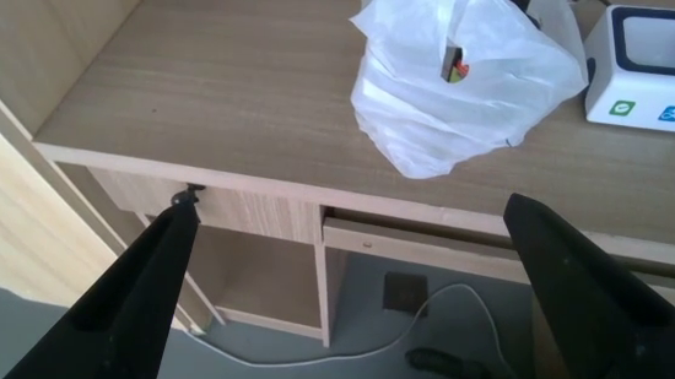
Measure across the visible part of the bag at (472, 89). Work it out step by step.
Real span: about 19.3 cm
Endpoints: (354, 89), (582, 89)
Span in pixels = 582 - 354 = 228 px
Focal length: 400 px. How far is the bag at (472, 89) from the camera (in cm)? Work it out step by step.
Distance = focal length * real span / span in pixels = 400 * 19.3 / 228 = 33.9 cm
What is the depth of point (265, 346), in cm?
101.1
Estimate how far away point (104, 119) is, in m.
0.45
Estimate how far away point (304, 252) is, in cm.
102.5
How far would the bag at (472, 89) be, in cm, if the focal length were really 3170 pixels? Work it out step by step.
Distance = focal length * real span / span in pixels = 3170 * 19.3 / 228 = 268.3 cm
